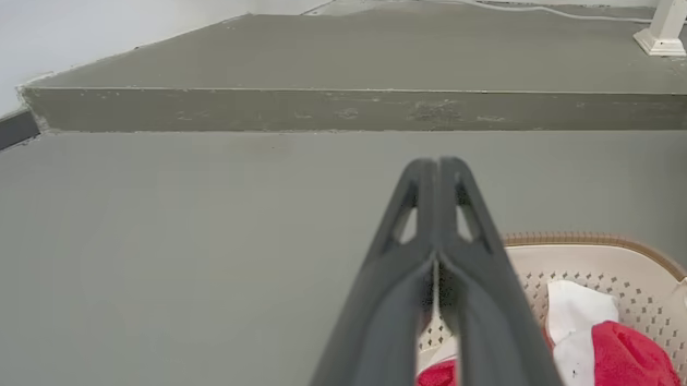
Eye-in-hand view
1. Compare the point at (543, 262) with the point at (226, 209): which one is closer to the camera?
The point at (543, 262).
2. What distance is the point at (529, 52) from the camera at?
Approximately 85.9cm.
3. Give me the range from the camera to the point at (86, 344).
Approximately 58.7cm.
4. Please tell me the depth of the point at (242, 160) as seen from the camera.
Approximately 78.0cm.
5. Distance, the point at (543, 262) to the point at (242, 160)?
Approximately 44.5cm.
